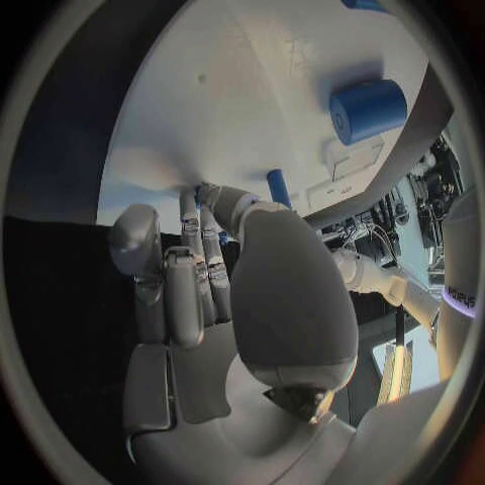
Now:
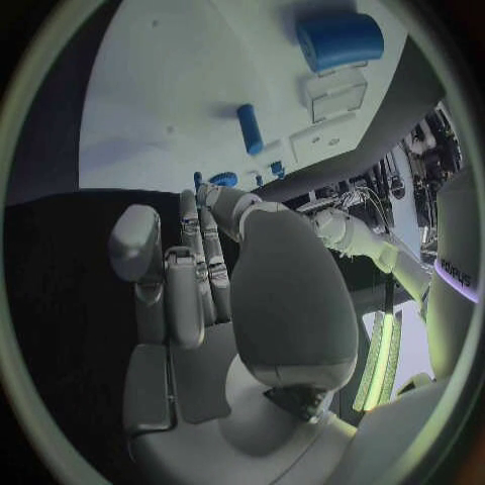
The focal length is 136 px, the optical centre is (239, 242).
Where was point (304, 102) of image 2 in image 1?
[325, 161]
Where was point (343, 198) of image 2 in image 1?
[349, 232]
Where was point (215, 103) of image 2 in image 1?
[245, 164]
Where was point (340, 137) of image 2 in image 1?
[352, 186]
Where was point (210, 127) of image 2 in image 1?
[236, 184]
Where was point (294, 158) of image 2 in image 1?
[308, 206]
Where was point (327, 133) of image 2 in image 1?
[342, 185]
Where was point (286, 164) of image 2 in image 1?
[301, 212]
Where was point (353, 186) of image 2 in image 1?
[358, 219]
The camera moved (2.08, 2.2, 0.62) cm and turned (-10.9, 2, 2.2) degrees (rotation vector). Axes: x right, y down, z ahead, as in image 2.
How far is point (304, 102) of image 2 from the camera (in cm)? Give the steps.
In image 1: (325, 161)
Lens distortion: too large to triangulate
Depth by eye ~ 11.3 cm
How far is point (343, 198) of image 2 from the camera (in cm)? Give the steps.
In image 1: (349, 232)
Lens distortion: too large to triangulate
Depth by eye ~ 123.0 cm
